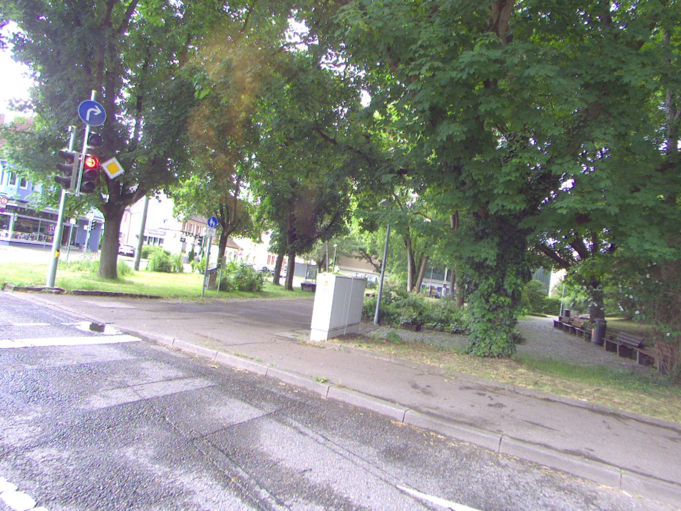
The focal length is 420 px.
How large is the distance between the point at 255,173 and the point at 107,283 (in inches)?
566

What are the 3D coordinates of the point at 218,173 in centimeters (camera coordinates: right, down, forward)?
(-362, -235, 1268)

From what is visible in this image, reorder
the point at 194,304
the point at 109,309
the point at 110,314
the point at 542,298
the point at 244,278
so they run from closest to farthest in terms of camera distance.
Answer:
the point at 110,314 < the point at 109,309 < the point at 194,304 < the point at 244,278 < the point at 542,298

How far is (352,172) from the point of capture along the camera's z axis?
392 inches

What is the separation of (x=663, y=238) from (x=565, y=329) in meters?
19.0

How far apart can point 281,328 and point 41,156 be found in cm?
1127

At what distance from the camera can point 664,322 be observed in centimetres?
778

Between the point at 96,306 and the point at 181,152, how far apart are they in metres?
6.87

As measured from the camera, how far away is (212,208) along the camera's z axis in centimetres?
3077

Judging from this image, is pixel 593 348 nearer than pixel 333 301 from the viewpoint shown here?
No

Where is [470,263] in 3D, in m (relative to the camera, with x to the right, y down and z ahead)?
(2.67, 0.17, 8.57)

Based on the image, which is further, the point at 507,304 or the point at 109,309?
the point at 109,309

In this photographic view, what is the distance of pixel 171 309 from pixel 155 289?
4.82 metres

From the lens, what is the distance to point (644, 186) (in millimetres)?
6262

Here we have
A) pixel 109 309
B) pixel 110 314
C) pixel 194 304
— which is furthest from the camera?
pixel 194 304

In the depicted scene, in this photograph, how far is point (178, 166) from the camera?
14.3m

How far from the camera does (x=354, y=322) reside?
9.89 meters

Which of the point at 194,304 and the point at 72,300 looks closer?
the point at 72,300

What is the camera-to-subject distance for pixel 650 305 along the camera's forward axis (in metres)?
8.09

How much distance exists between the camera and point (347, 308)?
9.19m

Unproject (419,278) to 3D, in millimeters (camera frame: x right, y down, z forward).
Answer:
(7864, 2186, 41628)

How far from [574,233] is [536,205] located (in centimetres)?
87

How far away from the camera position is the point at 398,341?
29.6 ft
